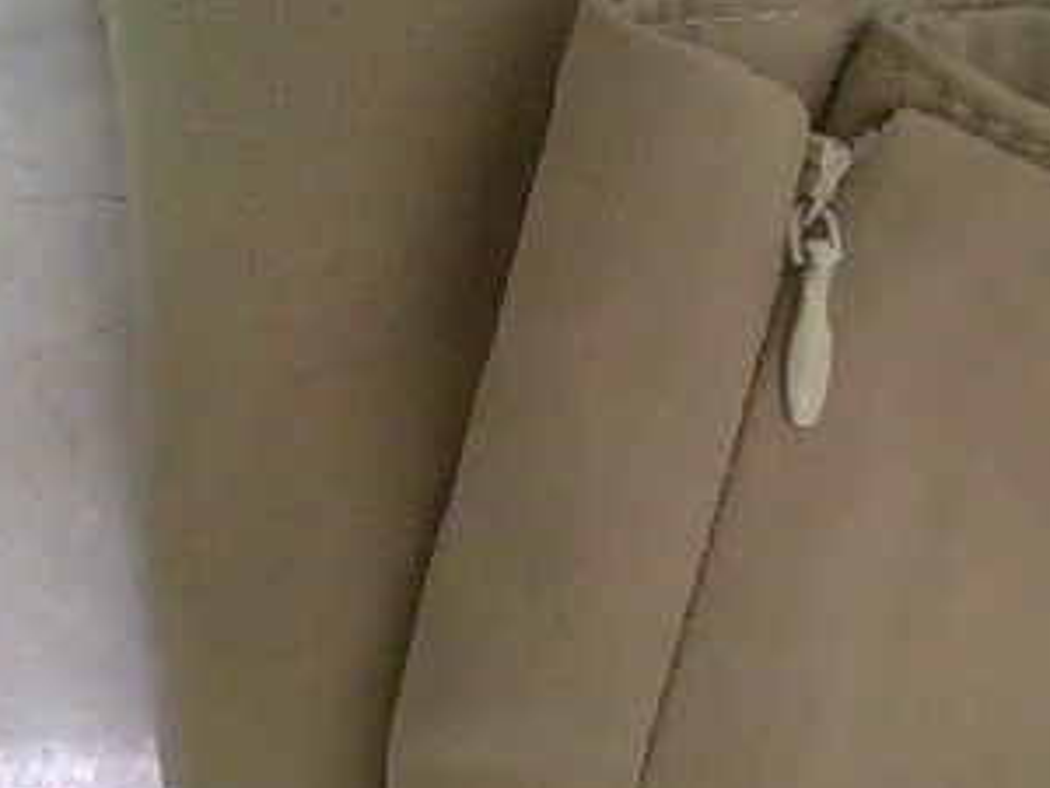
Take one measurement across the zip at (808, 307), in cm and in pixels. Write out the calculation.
Physical size ≈ 2.5 cm
Edge pixels: (788, 419), (840, 140)
Size in the image = √((840 - 788)² + (419 - 140)²) = 284 px
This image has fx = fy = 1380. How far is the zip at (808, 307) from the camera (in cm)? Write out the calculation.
Depth = focal length · physical size / size in the image = 1380 · 2.5 / 284 = 12.1 cm
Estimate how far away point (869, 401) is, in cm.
13.0
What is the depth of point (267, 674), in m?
0.127
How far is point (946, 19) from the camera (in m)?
0.125
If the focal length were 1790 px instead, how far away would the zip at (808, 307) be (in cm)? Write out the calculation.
Depth = focal length · physical size / size in the image = 1790 · 2.5 / 284 = 15.8 cm
